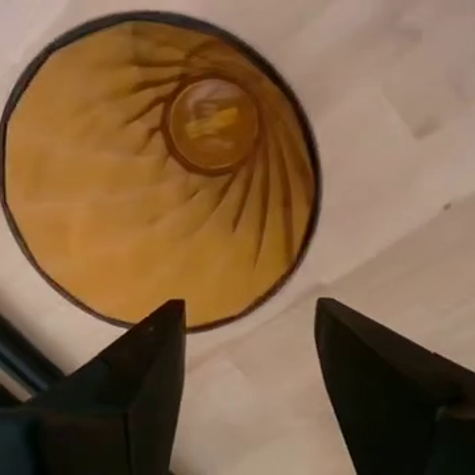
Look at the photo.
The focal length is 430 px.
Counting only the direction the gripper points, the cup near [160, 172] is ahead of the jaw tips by 14.6 cm.
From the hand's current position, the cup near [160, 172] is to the left.
